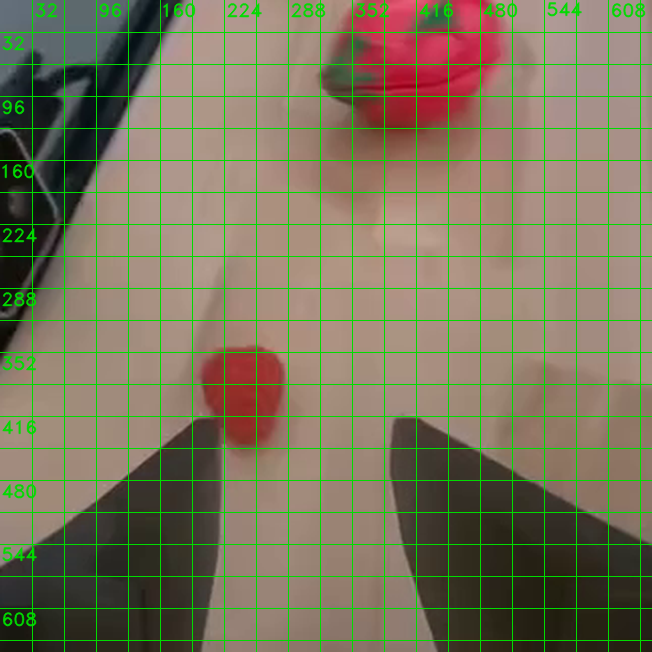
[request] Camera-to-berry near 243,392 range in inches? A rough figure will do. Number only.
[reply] 7
